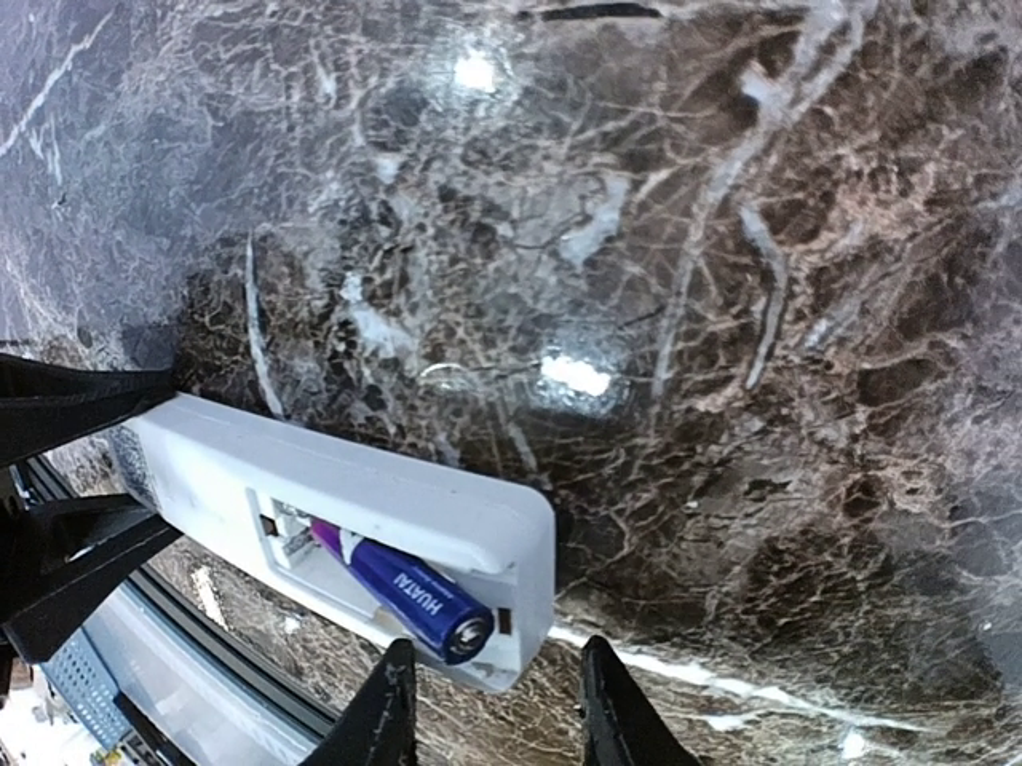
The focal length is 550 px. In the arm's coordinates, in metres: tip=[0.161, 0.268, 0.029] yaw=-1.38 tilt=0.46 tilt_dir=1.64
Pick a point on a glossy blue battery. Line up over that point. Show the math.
Glossy blue battery: pixel (444, 618)
Where the gripper would land: (497, 661)
Error right in the picture ≈ -0.003 m
Error up in the picture ≈ 0.022 m
Picture right, in the arm's axes = (cos(yaw), sin(yaw)) = (cos(-1.38), sin(-1.38)) = (0.190, -0.982)
Picture up, in the arm's axes = (-sin(yaw), cos(yaw)) = (0.982, 0.190)
Move = error right × picture right + error up × picture up = -0.003 × (0.190, -0.982) + 0.022 × (0.982, 0.190) = (0.021, 0.007) m
Goal = tip + move = (0.161, 0.268) + (0.021, 0.007) = (0.182, 0.275) m
Distance to move = √(0.021² + 0.007²) = 0.022 m
Lined up to begin with (within 0.02 m)? 0.022 ≥ 0.02, so no
